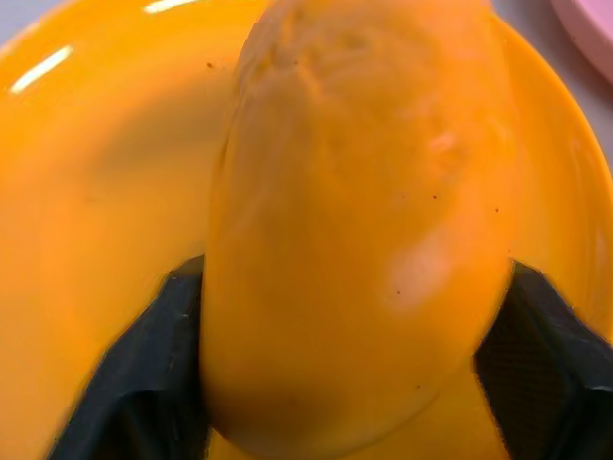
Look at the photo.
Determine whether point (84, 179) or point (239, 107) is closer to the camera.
Point (239, 107).

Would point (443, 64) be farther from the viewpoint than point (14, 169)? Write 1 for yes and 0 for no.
0

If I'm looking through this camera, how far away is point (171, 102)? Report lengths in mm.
150mm.

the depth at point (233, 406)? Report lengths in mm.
64mm.

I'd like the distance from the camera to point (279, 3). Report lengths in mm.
71mm.

